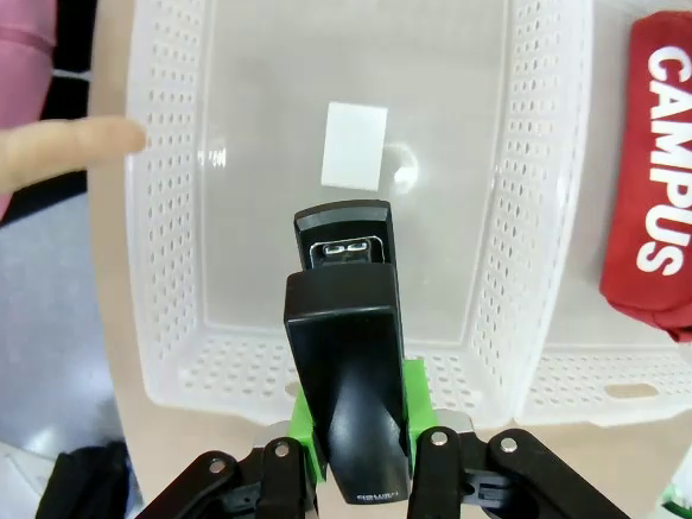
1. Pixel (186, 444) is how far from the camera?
325 mm
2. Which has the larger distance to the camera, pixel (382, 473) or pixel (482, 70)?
pixel (482, 70)
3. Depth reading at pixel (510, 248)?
241 mm
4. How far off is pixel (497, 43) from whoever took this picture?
234 mm
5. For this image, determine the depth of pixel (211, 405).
224 mm
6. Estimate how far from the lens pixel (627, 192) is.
244 mm
